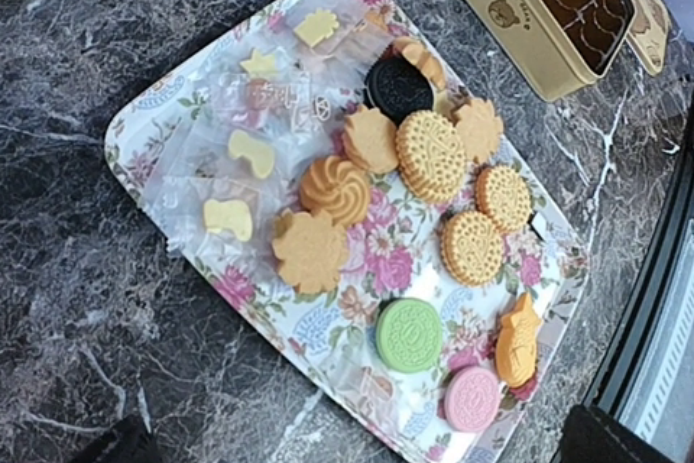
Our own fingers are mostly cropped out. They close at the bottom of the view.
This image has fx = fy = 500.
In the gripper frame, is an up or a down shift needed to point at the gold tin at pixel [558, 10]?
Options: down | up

up

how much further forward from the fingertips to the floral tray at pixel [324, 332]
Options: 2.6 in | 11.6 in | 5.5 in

5.5 in

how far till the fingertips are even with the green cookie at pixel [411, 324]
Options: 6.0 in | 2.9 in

6.0 in

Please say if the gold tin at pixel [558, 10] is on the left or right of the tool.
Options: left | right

right

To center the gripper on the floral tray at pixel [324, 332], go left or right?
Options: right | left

left

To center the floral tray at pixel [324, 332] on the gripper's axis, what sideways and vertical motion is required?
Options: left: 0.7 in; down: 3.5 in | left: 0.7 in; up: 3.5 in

left: 0.7 in; down: 3.5 in

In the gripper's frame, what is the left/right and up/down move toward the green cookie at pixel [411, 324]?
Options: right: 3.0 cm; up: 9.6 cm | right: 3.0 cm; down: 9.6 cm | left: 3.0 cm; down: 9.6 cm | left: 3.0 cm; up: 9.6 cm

right: 3.0 cm; down: 9.6 cm

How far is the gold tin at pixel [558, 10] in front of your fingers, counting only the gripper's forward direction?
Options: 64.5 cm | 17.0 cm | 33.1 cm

33.1 cm

